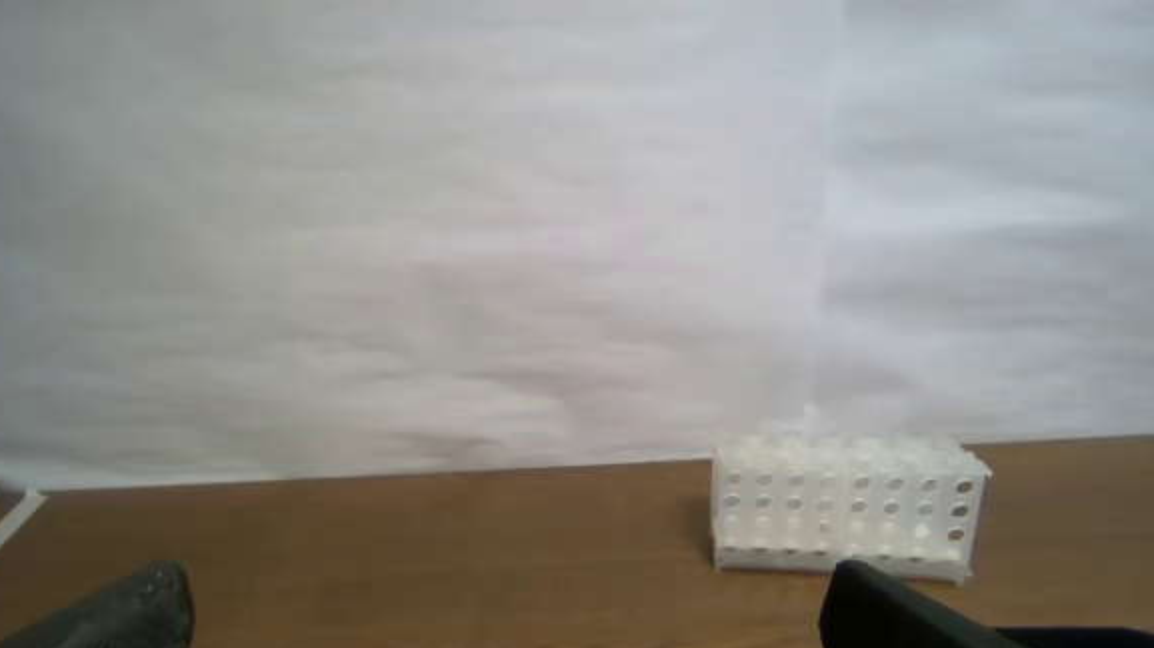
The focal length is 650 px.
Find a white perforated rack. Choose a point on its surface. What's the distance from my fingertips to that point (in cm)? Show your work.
Where the fingertips would meet: pixel (503, 601), depth ≈ 9.6 cm
White perforated rack: pixel (825, 501), depth ≈ 48.6 cm
Ahead = object depth − fingertip depth = 48.6 − 9.6 = 39.0 cm
Right of the fingertips ≈ 24.4 cm
Down from the fingertips ≈ 6.9 cm
Total distance = √(ahead² + right² + down²) = √(39.0² + 24.4² + 6.9²) = 46.5 cm
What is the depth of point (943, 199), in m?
0.601
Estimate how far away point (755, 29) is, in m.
0.565
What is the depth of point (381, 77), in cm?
58.4
